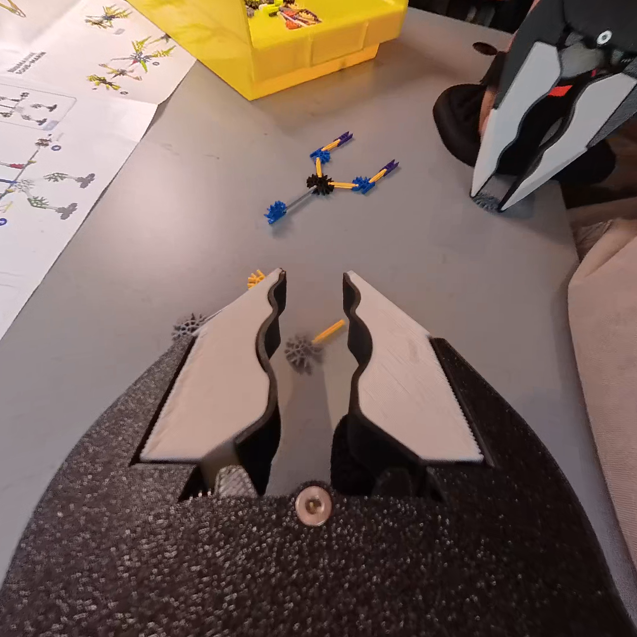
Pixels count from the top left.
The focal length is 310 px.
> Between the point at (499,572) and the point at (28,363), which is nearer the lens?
the point at (499,572)
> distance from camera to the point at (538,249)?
253 mm
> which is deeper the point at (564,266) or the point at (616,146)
the point at (616,146)
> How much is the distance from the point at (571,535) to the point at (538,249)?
261 mm
